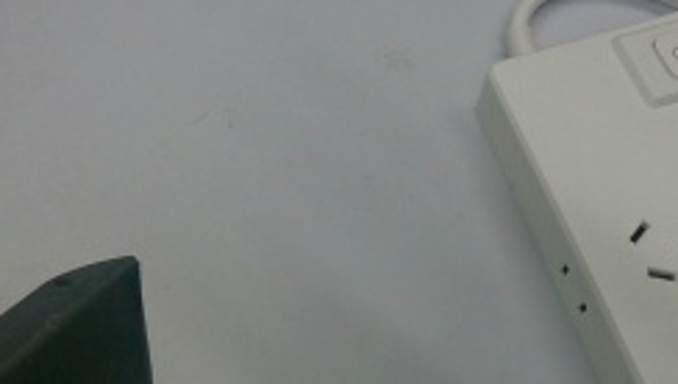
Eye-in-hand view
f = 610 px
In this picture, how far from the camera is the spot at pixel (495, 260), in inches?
Approximately 7.5 in.
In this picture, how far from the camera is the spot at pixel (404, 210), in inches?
Approximately 7.9 in.
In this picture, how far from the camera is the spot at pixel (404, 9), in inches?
Approximately 9.4 in.
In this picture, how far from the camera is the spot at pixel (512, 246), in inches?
Approximately 7.6 in.
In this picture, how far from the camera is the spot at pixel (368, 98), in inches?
Approximately 8.7 in.
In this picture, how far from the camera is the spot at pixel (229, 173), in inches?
Approximately 8.3 in.
